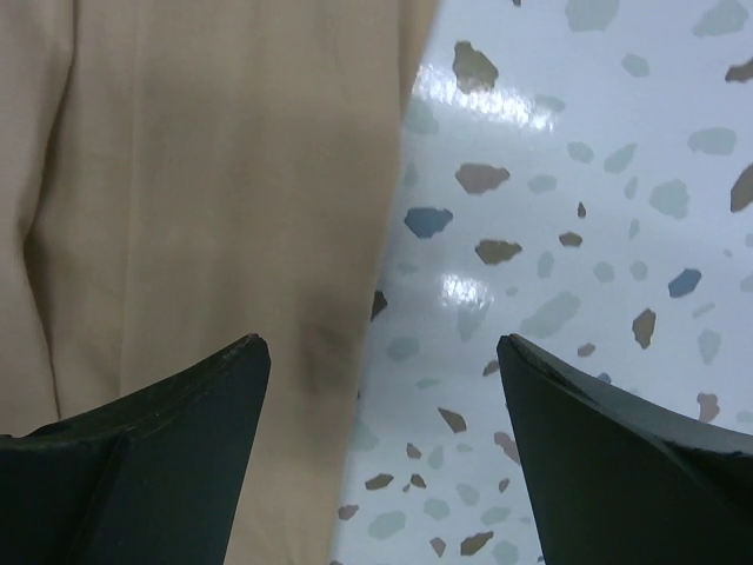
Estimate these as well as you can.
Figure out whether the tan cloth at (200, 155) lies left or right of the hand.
left

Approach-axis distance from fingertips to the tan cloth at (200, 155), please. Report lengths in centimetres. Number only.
5.6

